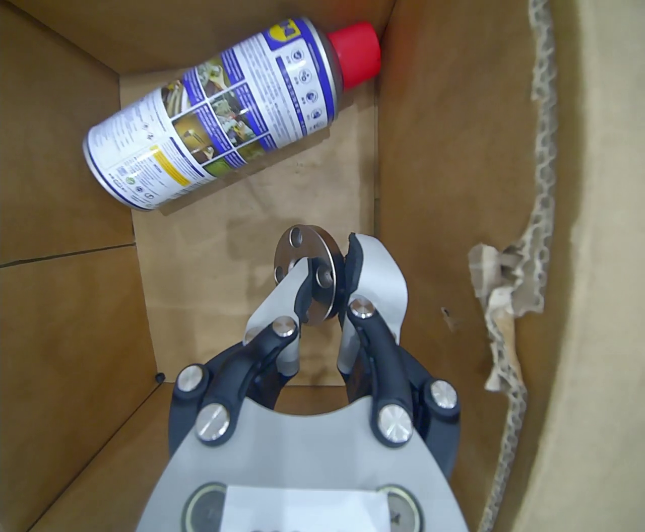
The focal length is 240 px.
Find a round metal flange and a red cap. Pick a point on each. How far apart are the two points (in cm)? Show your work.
Round metal flange: pixel (307, 251), depth ≈ 13.1 cm
Red cap: pixel (356, 51), depth ≈ 14.3 cm
Offset across the image ≈ 13.1 cm
Depth offset = 14.3 - 13.1 = 1.2 cm
Distance = √(offset across the image² + depth offset²) = √(13.1² + 1.2²) = 13.2 cm
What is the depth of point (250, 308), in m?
0.226
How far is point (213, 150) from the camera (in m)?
0.149
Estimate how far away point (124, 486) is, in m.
0.140
